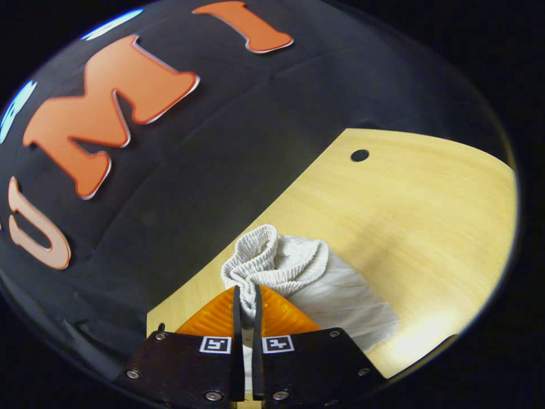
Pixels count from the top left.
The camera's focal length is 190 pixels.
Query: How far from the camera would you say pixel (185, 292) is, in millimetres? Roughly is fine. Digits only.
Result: 462
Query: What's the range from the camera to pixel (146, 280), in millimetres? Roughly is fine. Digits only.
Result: 427
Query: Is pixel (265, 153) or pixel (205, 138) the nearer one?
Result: pixel (205, 138)
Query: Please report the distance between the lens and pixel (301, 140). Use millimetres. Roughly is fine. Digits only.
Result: 499
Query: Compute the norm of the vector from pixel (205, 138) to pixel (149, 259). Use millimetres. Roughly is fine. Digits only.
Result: 406
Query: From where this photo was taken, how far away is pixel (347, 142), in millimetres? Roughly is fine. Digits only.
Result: 536
